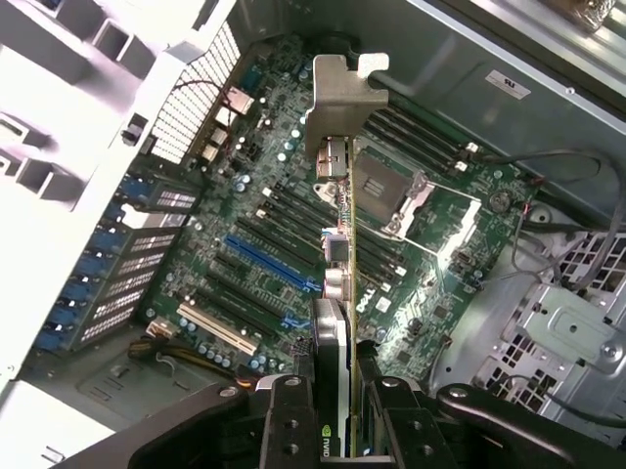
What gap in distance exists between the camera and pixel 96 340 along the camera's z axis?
31.9cm

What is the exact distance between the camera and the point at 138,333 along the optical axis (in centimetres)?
36.9

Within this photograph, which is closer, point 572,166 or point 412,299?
point 572,166

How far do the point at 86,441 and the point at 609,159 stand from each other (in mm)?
412

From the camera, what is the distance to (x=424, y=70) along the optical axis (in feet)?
1.035

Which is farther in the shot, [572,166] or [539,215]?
[539,215]

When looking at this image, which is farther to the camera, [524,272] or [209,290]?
[209,290]

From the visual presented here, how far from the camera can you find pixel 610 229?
29.8 centimetres

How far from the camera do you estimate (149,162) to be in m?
0.284

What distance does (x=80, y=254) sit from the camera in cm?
23.4

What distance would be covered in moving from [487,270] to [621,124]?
0.180 metres

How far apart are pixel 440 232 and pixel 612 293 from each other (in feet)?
0.484

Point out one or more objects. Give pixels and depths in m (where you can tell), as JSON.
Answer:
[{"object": "motherboard", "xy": [244, 243], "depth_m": 0.377}, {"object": "gpu", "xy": [338, 249]}]

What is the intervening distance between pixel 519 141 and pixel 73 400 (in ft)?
1.303

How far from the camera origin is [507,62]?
229mm

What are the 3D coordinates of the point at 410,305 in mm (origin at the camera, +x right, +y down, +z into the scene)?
(98, 66, 383)

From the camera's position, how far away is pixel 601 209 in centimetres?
36.9

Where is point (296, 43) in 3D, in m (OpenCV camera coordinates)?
(-0.015, -0.191, 0.372)
